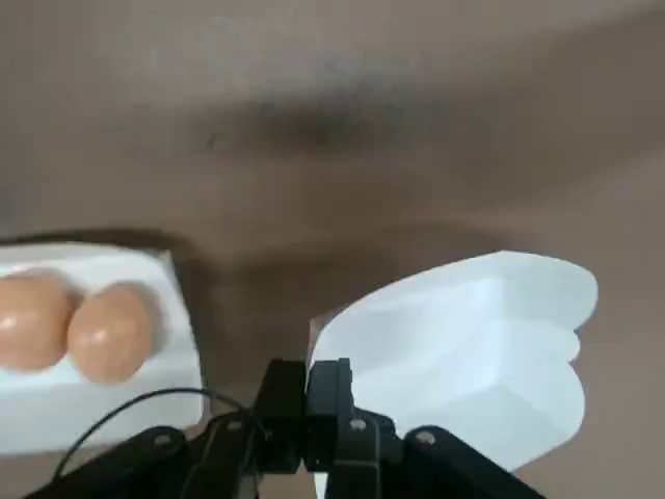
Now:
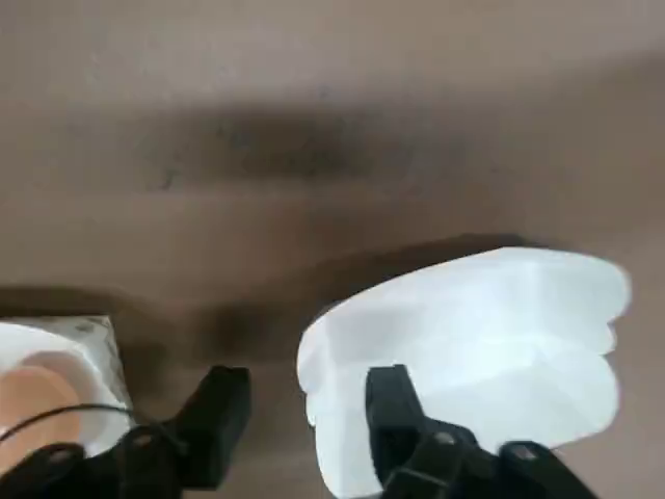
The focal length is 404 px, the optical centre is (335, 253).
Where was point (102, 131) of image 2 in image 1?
[160, 104]
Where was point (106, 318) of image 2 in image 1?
[168, 252]
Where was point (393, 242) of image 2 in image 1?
[391, 187]
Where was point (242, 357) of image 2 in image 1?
[272, 285]
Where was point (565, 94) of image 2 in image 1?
[531, 56]
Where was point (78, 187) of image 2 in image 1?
[143, 149]
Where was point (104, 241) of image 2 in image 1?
[163, 191]
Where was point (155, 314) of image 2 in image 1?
[203, 250]
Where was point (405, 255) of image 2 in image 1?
[401, 197]
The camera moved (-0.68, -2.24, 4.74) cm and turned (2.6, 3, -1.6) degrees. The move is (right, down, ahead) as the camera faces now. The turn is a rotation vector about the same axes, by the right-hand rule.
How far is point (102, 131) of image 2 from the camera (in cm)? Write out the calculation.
Same point in image 1: (160, 104)
Lens distortion: small
Without the rotation = (160, 104) rotated by (-2.6, -3, 1.6) degrees = (141, 116)
Disparity in x = 141 - 102 = 39 px
Pixels from centre = 141 - 335 = -194 px
Depth = (focal length * move right - pixels from centre * move ahead) / disparity = (404 * (-0.68) - (-194) * 4.74) / 39 = (-274.72 - (-919.56)) / 39 = 644.84 / 39 = 16.5 cm
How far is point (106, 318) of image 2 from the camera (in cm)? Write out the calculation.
Same point in image 1: (168, 252)
Lens distortion: small
Without the rotation = (168, 252) rotated by (-2.6, -3, 1.6) degrees = (142, 265)
Disparity in y = 265 - 318 = -53 px
Pixels from centre = 265 - 253 = 12 px
Depth = (focal length * move down - pixels from centre * move ahead) / disparity = (404 * (-2.24) - 12 * 4.74) / (-53) = (-904.96 - 56.88) / (-53) = -961.84 / (-53) = 18.1 cm
